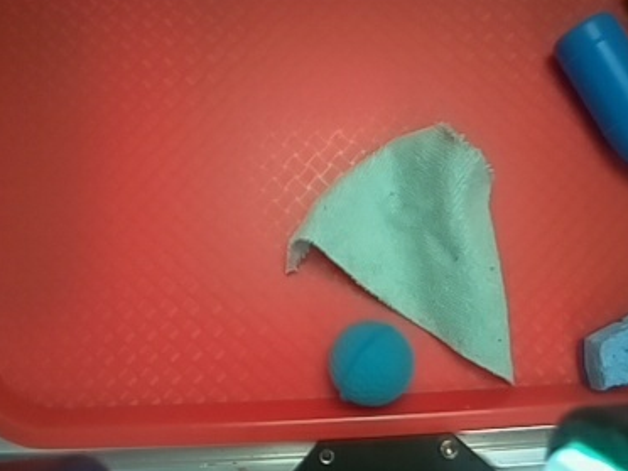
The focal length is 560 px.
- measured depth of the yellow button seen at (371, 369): Not found.
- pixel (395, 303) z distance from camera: 0.274 m.
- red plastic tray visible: Yes.
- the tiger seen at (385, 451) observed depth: Not in view.
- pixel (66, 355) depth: 0.279 m.
